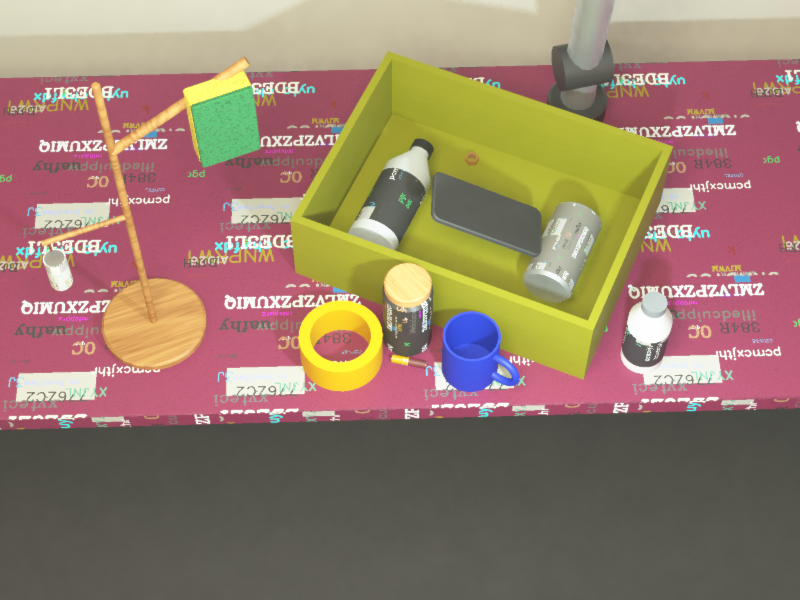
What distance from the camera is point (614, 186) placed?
7.161 ft

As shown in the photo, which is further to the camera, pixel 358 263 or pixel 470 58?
pixel 470 58

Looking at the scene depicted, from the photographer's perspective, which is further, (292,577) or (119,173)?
(292,577)

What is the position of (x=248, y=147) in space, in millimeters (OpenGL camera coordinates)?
(-169, 170, -1810)

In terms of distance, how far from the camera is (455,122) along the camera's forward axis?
7.266 ft

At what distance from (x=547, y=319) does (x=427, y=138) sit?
39.7cm

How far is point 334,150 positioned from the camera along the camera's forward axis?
207.9 cm

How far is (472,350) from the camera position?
2.056 m

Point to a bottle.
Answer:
(395, 197)

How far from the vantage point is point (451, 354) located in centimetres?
197.1

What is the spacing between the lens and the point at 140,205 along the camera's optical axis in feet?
7.155

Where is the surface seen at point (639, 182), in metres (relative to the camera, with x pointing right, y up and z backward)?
(0.317, 0.156, -2.153)

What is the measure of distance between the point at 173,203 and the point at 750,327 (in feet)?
2.550

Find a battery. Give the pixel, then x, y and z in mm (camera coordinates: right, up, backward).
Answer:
[58, 269], at (-391, 35, -1861)

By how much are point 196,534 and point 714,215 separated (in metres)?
1.154

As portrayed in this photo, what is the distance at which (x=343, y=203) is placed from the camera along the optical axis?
7.148 ft

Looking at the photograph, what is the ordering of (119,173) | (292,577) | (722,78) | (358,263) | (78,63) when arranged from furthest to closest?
(292,577), (78,63), (722,78), (358,263), (119,173)

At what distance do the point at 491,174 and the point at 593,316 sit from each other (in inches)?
13.30

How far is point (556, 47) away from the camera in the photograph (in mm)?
2159
